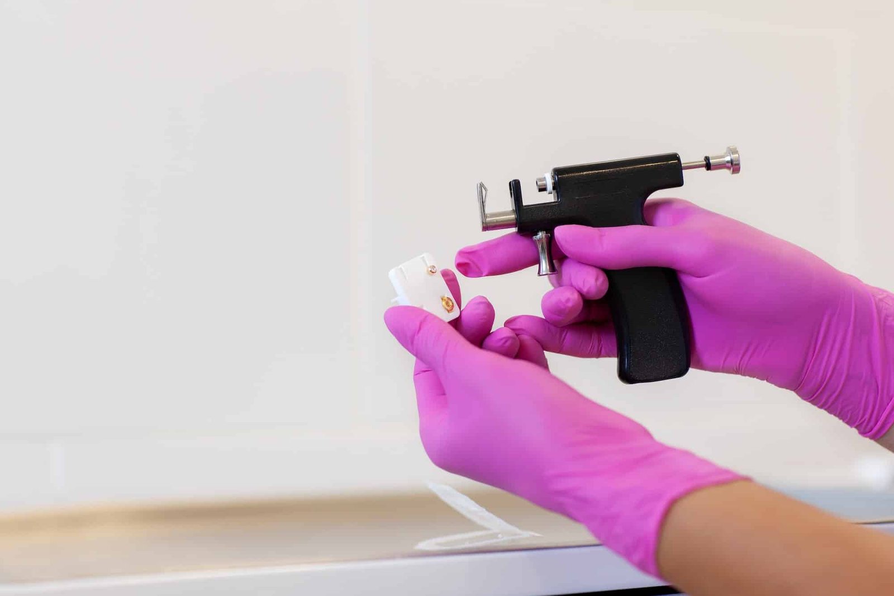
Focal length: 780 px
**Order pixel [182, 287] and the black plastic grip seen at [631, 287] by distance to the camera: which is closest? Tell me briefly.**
The nearer one is the black plastic grip seen at [631, 287].

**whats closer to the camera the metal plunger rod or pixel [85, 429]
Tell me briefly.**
It's the metal plunger rod.

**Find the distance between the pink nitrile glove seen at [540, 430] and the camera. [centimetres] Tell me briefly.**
Looks like 32.8 cm.

